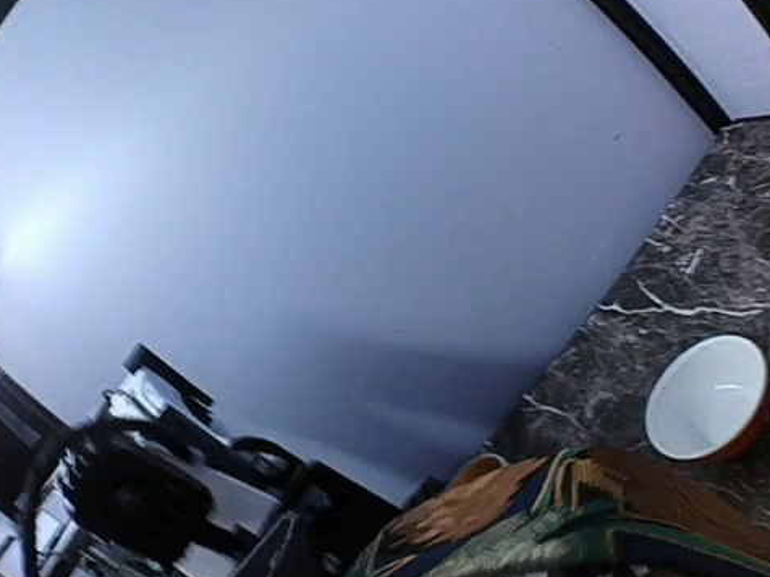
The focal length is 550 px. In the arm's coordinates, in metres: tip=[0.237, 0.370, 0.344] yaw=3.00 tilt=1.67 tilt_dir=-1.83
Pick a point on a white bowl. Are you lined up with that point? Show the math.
White bowl: pixel (706, 409)
Going straight down, the gripper lands: below the image
Gap right in the image ~ 0.025 m
Gap up in the image ~ 0.308 m
Image right, in the arm's axes = (cos(yaw), sin(yaw)) = (cos(3.00), sin(3.00)) = (-0.990, 0.141)
Image up, in the arm's axes = (-sin(yaw), cos(yaw)) = (-0.141, -0.990)
Move = gap right * image right + gap up * image up = 0.025 * (-0.990, 0.141) + 0.308 * (-0.141, -0.990) = (-0.068, -0.301) m
New position = tip + move = (0.237, 0.370) + (-0.068, -0.301) = (0.169, 0.069) m
Length of the move = sqrt((-0.068)**2 + (-0.301)**2) = 0.309 m
Lined up (within 0.02 m)? 0.309 >= 0.02, so no
